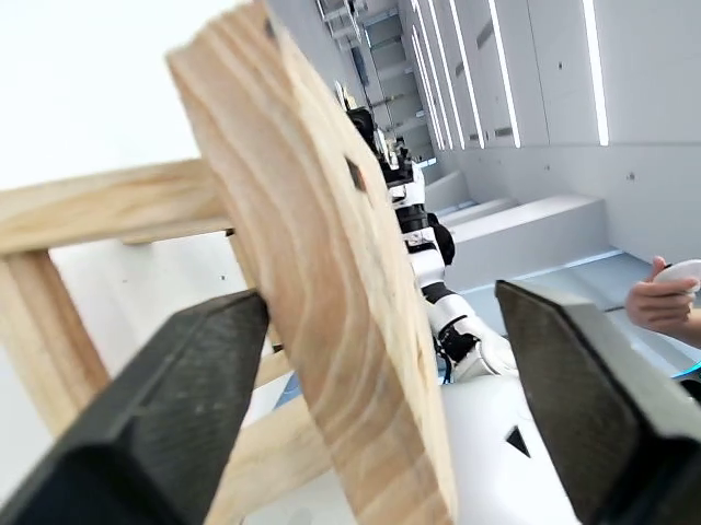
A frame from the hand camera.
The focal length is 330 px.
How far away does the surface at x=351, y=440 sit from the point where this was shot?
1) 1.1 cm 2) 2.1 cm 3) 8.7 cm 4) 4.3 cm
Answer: 3)
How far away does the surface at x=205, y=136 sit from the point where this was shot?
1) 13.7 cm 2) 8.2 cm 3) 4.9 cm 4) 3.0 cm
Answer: 2)
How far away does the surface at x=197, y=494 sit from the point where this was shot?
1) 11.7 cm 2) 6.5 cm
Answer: 2)
